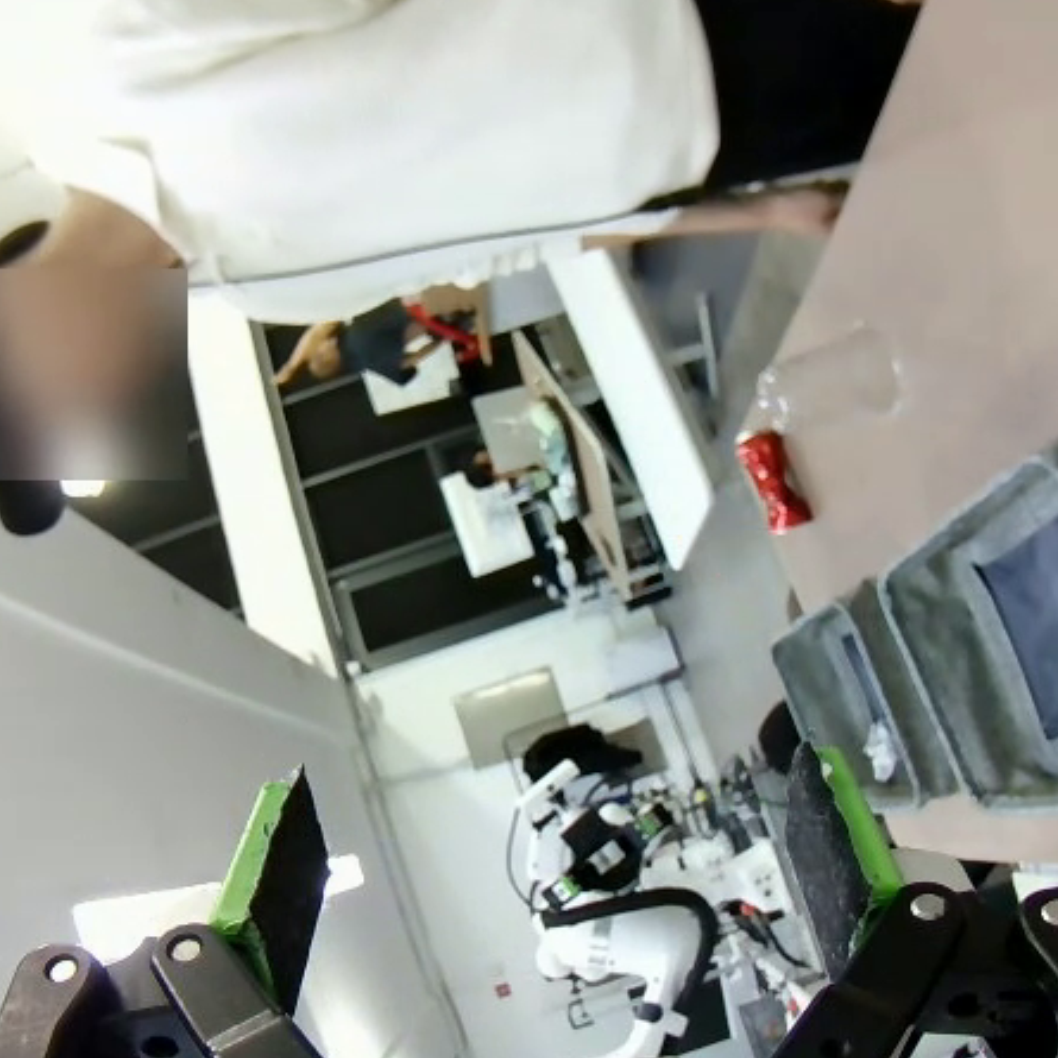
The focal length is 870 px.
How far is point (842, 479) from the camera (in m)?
0.89
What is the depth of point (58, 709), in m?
2.37
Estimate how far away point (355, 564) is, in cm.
552.5
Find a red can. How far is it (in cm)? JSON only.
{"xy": [759, 450], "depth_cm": 99.6}
